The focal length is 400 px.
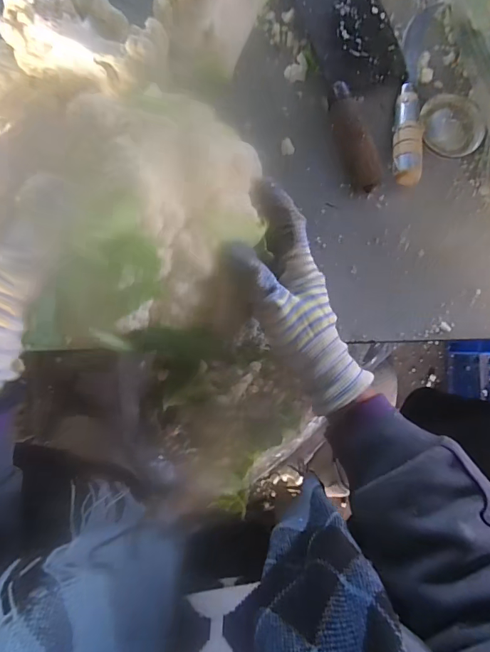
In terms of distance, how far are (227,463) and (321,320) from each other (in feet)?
1.393

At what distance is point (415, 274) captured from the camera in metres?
0.384

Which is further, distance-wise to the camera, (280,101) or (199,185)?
(280,101)

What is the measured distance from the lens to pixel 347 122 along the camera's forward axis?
0.364m

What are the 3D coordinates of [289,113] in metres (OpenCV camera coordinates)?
(0.044, -0.211, 0.395)

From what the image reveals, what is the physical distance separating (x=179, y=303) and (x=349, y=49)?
30.4 cm

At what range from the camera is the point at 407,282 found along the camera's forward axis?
38.4 centimetres

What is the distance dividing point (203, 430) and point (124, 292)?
17.37 inches

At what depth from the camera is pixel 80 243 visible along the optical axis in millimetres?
229

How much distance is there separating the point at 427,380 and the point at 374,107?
0.483 metres

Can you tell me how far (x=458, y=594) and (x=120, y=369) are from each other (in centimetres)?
48.1

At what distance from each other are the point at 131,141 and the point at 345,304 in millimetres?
231

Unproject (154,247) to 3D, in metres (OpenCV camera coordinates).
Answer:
(-0.057, -0.049, 0.254)

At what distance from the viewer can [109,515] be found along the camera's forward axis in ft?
0.800

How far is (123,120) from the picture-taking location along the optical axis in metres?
0.259

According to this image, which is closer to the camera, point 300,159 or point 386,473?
point 386,473

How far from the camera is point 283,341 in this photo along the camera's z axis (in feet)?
0.938

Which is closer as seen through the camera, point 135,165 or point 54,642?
point 54,642

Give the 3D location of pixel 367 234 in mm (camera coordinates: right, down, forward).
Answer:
(119, -89, 383)

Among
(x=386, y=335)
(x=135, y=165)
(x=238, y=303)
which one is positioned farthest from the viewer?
(x=386, y=335)

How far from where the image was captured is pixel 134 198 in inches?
9.44

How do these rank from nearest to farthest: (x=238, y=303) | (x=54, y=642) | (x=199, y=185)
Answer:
1. (x=54, y=642)
2. (x=199, y=185)
3. (x=238, y=303)

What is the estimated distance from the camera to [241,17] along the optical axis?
0.357m
